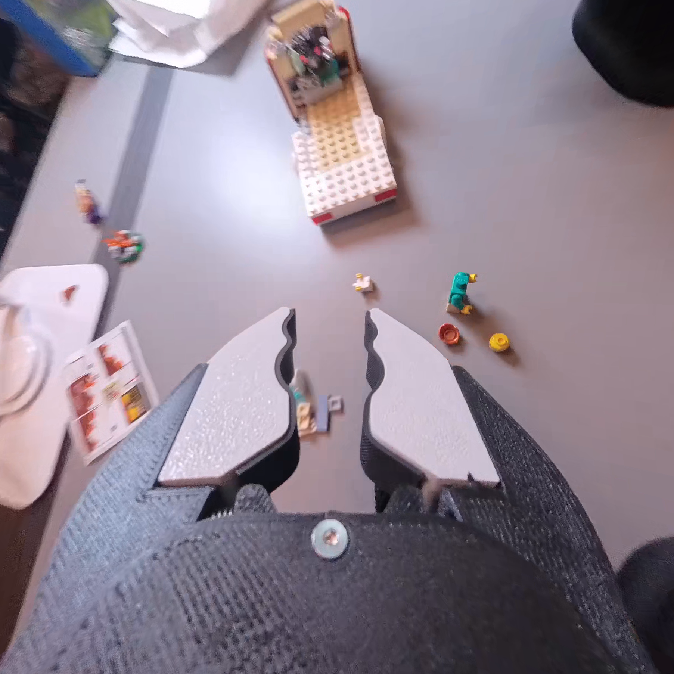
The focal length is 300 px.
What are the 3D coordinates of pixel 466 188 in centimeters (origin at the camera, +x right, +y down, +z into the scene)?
(9.2, -10.6, 21.4)

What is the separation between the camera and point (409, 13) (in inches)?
10.33

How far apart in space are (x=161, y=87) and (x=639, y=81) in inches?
17.30

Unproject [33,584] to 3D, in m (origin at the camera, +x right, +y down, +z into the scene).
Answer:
(-0.243, 0.197, 0.238)

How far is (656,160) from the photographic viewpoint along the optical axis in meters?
0.184

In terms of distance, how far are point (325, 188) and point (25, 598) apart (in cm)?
39.7

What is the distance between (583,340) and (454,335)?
69 mm

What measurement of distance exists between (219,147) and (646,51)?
1.061ft

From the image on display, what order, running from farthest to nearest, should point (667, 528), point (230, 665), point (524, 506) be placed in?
point (667, 528) → point (524, 506) → point (230, 665)

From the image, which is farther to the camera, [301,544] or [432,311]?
[432,311]

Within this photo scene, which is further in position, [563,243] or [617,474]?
[563,243]

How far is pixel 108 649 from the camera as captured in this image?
0.128 ft

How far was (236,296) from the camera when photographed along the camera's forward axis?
248mm

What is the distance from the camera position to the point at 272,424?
0.074 meters

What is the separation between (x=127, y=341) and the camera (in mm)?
268

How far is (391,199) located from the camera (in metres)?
0.228

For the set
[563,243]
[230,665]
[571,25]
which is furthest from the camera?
[571,25]

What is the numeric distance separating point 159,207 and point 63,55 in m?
0.290

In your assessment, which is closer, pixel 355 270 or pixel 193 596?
pixel 193 596

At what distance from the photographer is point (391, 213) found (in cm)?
22.6

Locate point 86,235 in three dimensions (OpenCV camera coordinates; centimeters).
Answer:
(-27.2, -11.0, 31.8)

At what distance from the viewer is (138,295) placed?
0.279 m

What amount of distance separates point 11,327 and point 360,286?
370 mm
